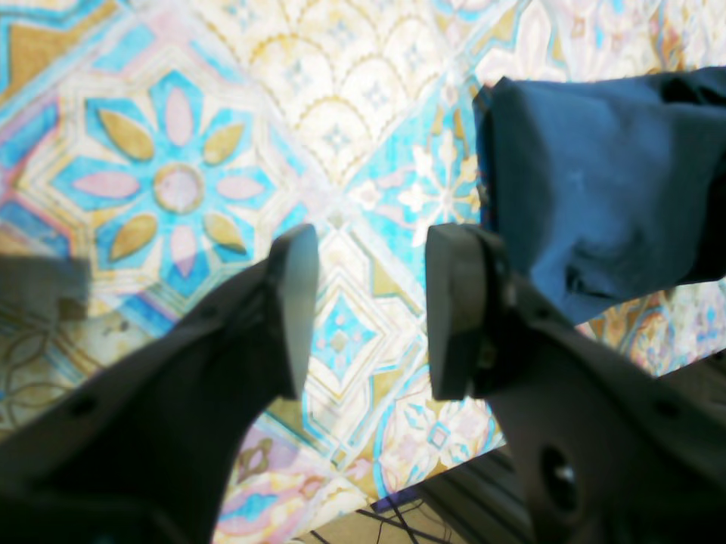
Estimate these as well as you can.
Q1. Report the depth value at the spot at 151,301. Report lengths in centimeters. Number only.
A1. 14.6

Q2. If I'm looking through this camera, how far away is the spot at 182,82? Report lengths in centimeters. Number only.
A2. 14.3

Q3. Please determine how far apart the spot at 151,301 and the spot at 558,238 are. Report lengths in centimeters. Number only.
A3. 18.9

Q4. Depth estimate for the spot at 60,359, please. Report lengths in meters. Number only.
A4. 0.135

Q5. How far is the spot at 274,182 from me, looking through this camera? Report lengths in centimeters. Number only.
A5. 16.3

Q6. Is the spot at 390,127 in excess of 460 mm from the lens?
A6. No

